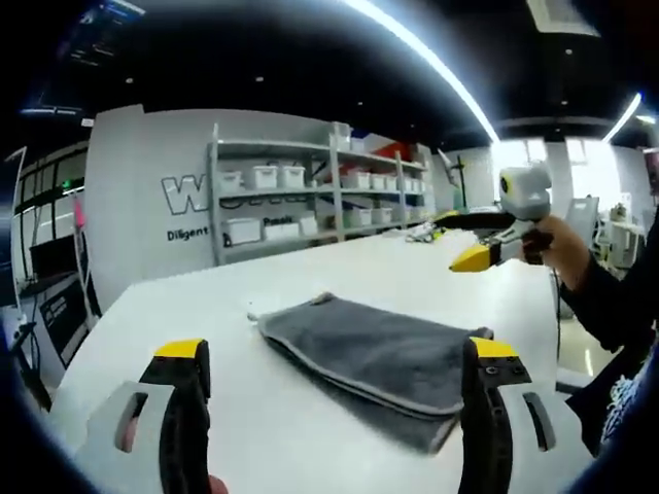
Input: Estimate the distance between the camera and the point at (312,359).
Output: 25 centimetres
Input: Please identify which of the point at (168,160) and the point at (388,315) is nearest the camera.
Output: The point at (388,315)
Input: How far off is the point at (379,365) from the point at (312,359)?
Output: 8 centimetres
Input: How far apart, point to point, are the point at (388,315) and the point at (168,160)?
Output: 285 centimetres
Input: Need depth of the point at (379,365) from the camera.
Output: 22 centimetres
Input: Which is more close to camera, the point at (308,261) or the point at (167,353)?
Output: The point at (167,353)
Input: I want to know how far the point at (167,353) is from the point at (218,156).
Output: 280 centimetres
Input: In this picture, how far from the camera is the point at (218,156)?
Output: 225 centimetres
